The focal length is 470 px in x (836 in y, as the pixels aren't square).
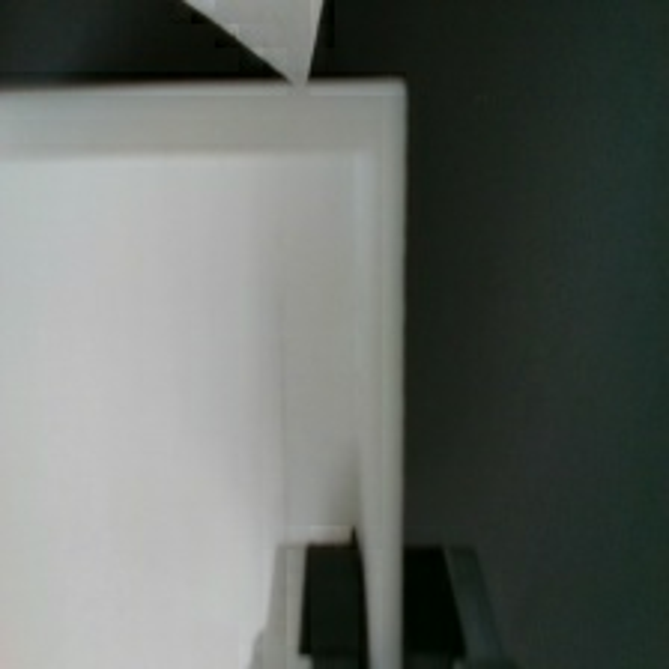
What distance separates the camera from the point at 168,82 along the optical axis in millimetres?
164

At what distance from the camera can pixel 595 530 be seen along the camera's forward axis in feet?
0.644

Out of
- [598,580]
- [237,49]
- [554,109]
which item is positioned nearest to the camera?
[237,49]

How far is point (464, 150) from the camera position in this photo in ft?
0.566

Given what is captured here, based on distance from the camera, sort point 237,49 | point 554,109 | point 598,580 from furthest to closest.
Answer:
1. point 598,580
2. point 554,109
3. point 237,49

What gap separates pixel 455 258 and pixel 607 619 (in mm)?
113

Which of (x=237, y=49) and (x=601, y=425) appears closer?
(x=237, y=49)

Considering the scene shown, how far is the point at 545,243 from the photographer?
0.586 ft

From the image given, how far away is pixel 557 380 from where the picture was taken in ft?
0.612

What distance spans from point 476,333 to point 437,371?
0.056 feet

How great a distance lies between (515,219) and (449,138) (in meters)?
0.031

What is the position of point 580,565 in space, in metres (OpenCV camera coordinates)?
(0.101, 0.056, 0.198)

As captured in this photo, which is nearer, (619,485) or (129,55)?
(129,55)

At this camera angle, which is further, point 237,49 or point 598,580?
point 598,580

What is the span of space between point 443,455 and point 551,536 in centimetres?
5.0

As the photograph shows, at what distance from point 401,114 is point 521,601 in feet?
0.410

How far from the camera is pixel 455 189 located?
0.174 metres

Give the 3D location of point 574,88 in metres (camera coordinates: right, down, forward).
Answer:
(0.085, -0.049, 0.171)

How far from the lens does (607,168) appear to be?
0.575 ft

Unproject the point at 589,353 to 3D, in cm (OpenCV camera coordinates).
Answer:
(9.8, 0.5, 18.5)

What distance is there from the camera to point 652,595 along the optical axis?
0.201 meters

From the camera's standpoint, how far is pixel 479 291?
0.180 metres

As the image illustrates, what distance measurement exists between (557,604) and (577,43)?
0.127 metres
